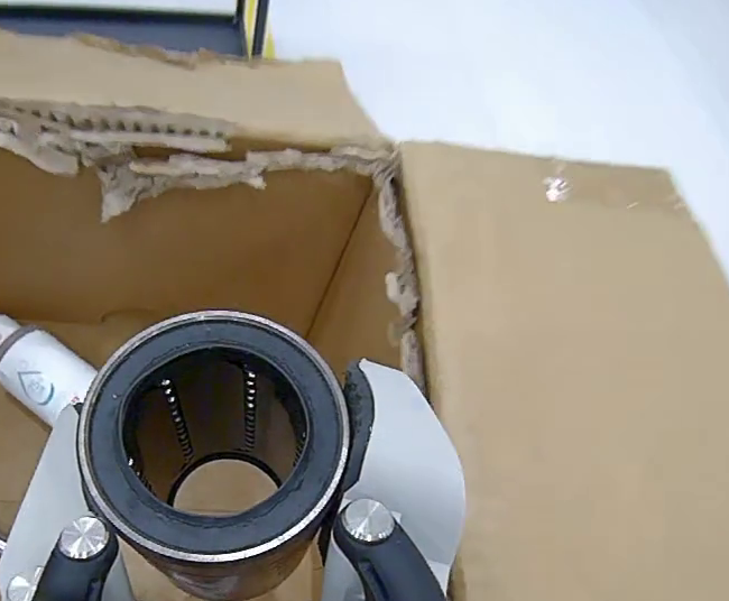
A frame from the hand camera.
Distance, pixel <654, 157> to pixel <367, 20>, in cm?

92.2

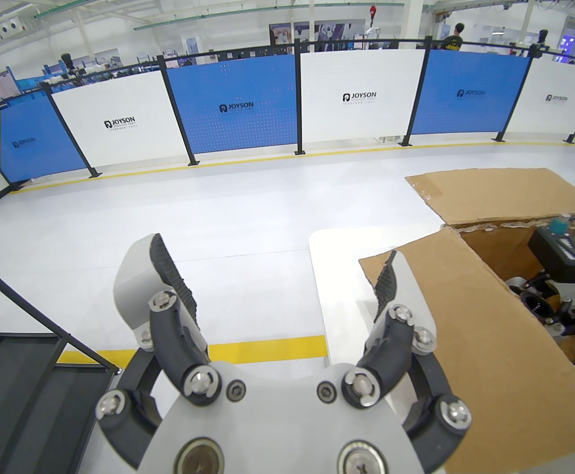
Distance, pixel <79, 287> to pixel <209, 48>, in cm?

917.8

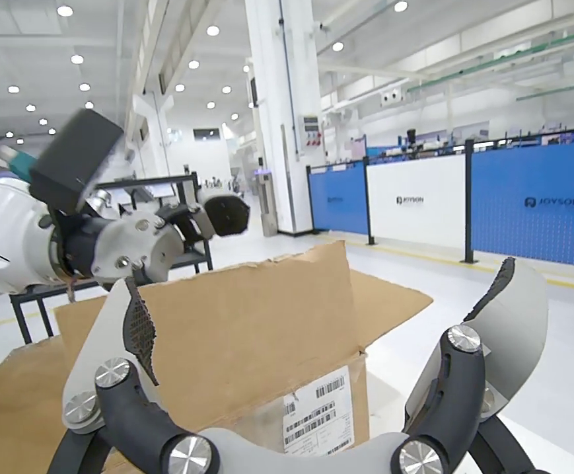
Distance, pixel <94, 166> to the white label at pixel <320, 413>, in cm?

28.1

